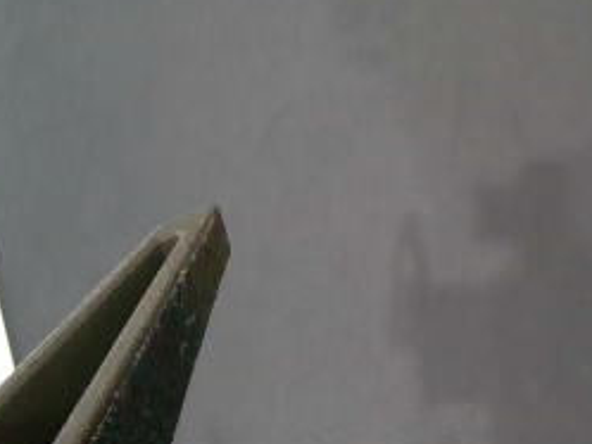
Input: What depth would a depth sensor at the camera report for the spot at pixel (372, 110), in cm?
Output: 32.1
Input: Looking at this photo, what's the depth of the spot at pixel (89, 376), in cm?
Output: 9.8
Input: Tell me the distance between the camera and the spot at pixel (153, 411). In cm, please.
Output: 10.1
Input: So how far away from us is the spot at pixel (265, 400) in this picture, in cm?
Output: 34.8
Input: Which lies at a shorter distance from the camera: the spot at pixel (350, 15) or the spot at pixel (43, 198)?
Output: spot at pixel (350, 15)
Input: Measure the spot at pixel (153, 411) to the spot at pixel (43, 198), straight line. In cm, please.
Output: 28.8
